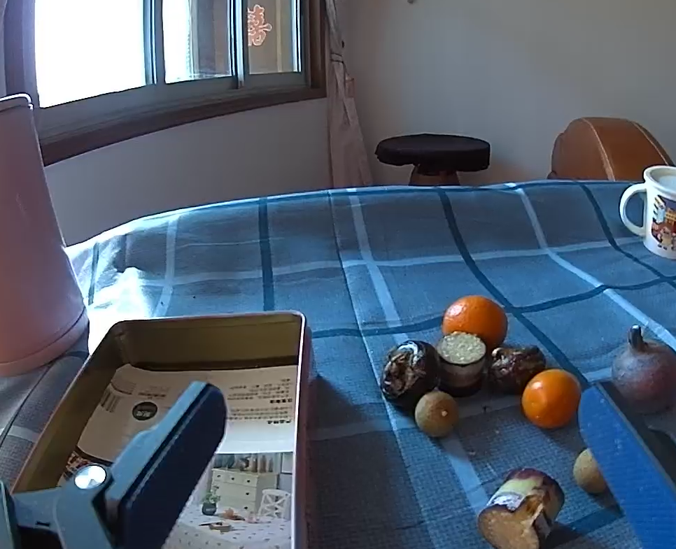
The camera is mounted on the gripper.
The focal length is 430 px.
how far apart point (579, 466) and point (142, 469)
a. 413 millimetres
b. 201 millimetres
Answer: b
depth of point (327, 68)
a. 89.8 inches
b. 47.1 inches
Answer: a
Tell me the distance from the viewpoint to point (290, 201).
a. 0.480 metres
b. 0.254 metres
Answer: a
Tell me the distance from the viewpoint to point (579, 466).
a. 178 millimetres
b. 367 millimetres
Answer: a
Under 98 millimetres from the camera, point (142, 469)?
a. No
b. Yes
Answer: b
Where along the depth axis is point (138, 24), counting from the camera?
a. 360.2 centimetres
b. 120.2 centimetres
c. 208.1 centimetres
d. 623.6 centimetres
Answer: b
